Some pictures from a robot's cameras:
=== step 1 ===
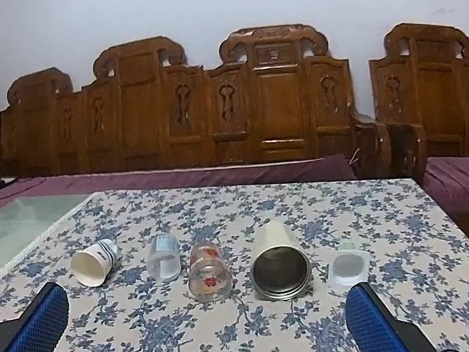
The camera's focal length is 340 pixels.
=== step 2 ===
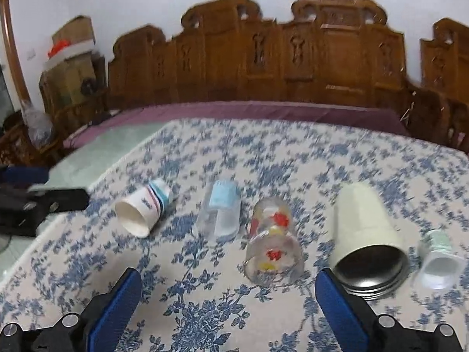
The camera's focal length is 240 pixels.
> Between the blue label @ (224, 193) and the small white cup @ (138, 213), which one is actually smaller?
The blue label.
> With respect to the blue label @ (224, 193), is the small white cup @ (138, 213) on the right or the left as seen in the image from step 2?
Left.
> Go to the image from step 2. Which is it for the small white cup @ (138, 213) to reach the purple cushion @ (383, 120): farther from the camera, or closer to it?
Farther.
